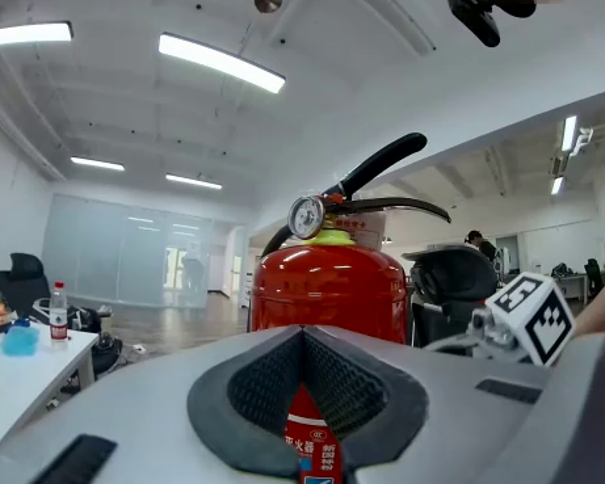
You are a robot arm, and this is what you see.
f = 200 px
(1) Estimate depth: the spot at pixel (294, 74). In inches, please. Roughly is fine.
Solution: 88 inches
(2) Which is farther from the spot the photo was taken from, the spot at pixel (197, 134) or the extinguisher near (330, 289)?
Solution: The spot at pixel (197, 134)
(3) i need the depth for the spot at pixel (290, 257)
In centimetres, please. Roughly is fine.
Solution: 14 centimetres
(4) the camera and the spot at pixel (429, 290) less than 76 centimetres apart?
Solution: Yes
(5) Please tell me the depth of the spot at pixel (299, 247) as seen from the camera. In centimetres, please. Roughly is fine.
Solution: 15 centimetres
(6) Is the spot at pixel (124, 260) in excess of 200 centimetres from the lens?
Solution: Yes
